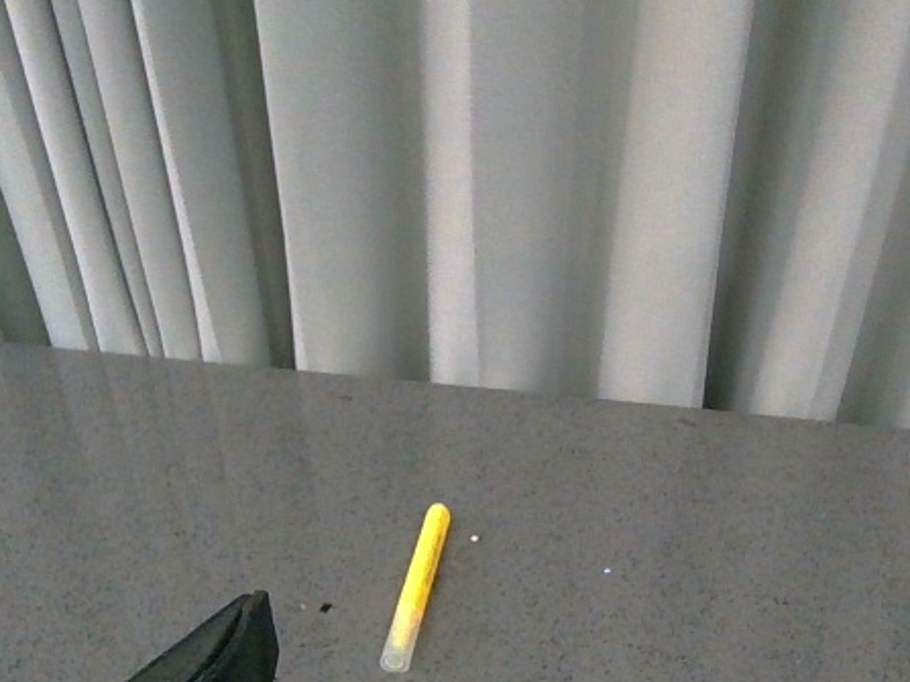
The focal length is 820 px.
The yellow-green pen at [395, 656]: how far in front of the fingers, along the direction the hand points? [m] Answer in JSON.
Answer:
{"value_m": 0.235}
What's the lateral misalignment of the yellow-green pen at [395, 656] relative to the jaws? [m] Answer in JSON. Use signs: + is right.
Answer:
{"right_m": -0.073}
